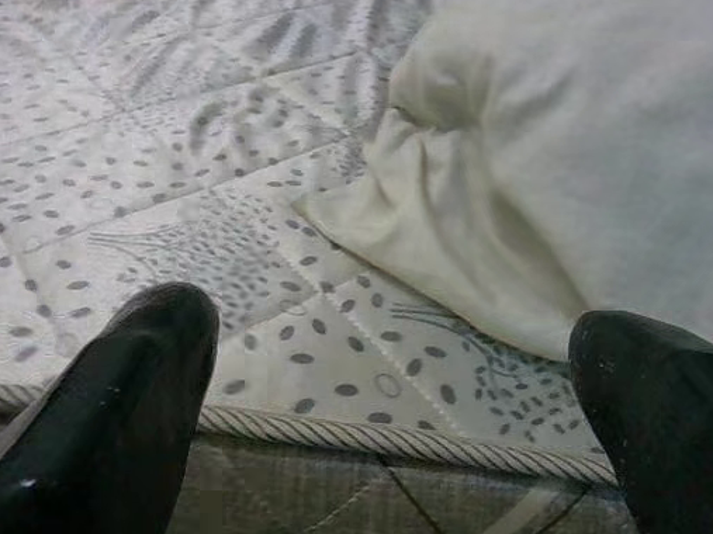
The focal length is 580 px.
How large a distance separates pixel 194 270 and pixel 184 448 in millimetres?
188

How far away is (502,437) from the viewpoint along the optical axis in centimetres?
21.4

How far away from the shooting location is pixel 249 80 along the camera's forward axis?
413mm

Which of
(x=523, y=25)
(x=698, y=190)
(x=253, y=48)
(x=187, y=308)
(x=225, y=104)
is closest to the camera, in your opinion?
(x=187, y=308)

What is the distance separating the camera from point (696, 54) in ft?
0.649

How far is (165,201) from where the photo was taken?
0.305 m

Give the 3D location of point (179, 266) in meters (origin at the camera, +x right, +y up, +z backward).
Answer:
(-0.083, 0.000, -0.269)

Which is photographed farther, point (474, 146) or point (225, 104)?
point (225, 104)

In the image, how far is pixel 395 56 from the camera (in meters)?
0.462

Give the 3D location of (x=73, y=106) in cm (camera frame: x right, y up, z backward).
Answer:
(-18.3, 10.4, -37.4)

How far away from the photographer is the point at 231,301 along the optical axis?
255 mm

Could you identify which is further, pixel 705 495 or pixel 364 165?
pixel 364 165

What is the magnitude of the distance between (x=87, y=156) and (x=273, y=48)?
0.188 metres

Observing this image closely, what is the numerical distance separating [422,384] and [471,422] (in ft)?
0.080

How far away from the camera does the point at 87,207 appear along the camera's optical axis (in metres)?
0.298

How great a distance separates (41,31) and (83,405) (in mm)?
496

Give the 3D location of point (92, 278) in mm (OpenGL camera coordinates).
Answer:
(-120, -6, -260)

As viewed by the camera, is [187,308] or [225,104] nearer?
[187,308]

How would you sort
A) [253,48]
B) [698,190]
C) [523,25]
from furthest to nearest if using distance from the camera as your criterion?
[253,48]
[523,25]
[698,190]

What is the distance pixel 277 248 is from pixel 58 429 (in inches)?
8.87

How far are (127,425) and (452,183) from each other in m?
0.225

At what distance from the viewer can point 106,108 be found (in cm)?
37.4

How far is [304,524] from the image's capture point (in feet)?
0.715
